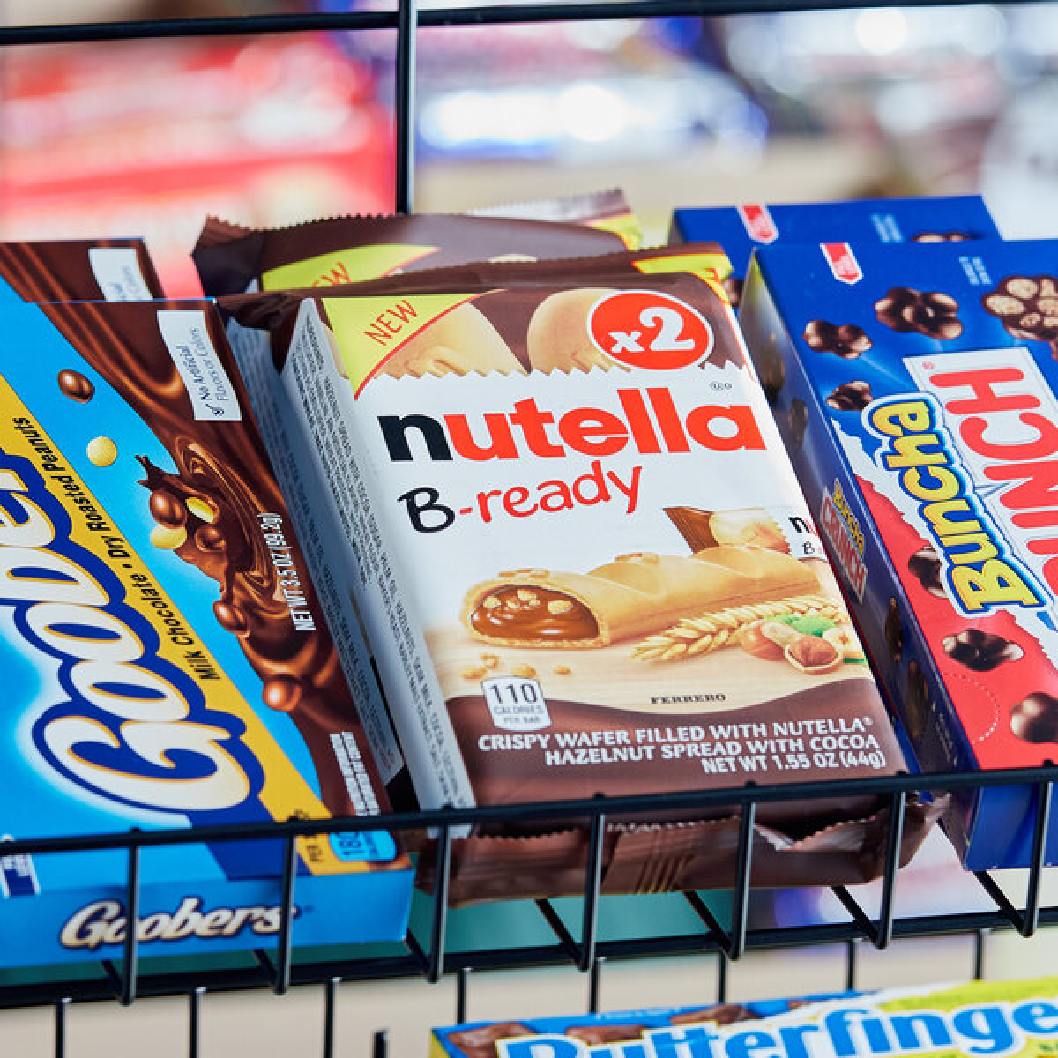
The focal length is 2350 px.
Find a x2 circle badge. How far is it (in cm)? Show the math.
Location: (649, 330)
Endpoints: (588, 318), (711, 342)
Size in pixels = sqrt((711 - 588)**2 + (342 - 318)**2) = 125 px
Real size ~ 2.3 cm
Depth = focal length * real size / size in pixels = 2350 * 2.3 / 125 = 43.2 cm
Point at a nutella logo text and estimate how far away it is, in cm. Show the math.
Location: (577, 431)
Endpoints: (383, 438), (753, 424)
Size in pixels = sqrt((753 - 383)**2 + (438 - 424)**2) = 370 px
Real size ~ 6.7 cm
Depth = focal length * real size / size in pixels = 2350 * 6.7 / 370 = 42.6 cm
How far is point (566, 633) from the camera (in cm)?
39.9
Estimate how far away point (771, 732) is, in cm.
39.3
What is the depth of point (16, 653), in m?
0.389
